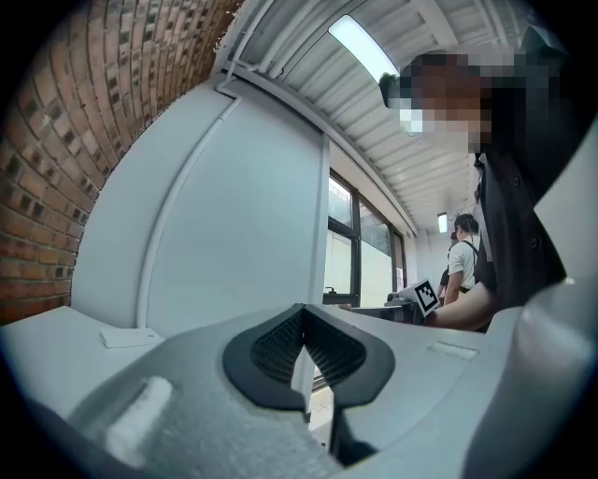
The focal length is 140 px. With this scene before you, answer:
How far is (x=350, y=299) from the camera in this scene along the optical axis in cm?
158.4

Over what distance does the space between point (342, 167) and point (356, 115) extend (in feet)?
2.360

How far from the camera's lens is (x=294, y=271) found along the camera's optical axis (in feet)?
2.857

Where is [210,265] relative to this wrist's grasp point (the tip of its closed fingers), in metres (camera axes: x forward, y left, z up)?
(0.481, 0.431, -0.087)

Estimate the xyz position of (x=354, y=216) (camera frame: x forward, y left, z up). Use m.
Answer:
(2.045, -0.813, 0.286)

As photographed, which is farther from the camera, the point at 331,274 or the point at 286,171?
the point at 331,274

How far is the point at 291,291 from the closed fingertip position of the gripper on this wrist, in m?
0.775

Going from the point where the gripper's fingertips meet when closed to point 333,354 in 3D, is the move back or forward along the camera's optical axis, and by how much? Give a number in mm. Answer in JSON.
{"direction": "back", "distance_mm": 39}

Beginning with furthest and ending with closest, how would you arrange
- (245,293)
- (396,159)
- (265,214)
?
(396,159) > (265,214) > (245,293)

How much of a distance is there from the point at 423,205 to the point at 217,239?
3860 millimetres

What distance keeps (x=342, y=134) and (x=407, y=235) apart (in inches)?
131.96

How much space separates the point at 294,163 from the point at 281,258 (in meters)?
0.775

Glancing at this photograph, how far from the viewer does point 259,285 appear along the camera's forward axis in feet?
2.350

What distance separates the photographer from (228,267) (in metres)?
0.640

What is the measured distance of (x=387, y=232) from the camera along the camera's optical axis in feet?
9.837

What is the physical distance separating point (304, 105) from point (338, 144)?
640 mm

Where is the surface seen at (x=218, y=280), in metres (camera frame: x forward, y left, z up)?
(0.596, 0.391, -0.212)

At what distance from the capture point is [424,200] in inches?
96.96

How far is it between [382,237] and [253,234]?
280.9 centimetres

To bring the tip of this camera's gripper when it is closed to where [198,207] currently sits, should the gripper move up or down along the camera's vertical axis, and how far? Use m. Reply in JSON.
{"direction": "up", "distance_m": 0.193}

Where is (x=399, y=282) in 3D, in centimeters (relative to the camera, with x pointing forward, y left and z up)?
(292.5, -239.0, -113.1)

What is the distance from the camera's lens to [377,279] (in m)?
2.237

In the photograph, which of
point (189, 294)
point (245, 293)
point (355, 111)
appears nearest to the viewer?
point (189, 294)

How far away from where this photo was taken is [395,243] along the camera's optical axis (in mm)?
3193

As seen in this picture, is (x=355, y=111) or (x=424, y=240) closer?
(x=355, y=111)

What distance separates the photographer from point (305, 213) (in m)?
1.030

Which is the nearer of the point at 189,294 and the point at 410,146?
the point at 189,294
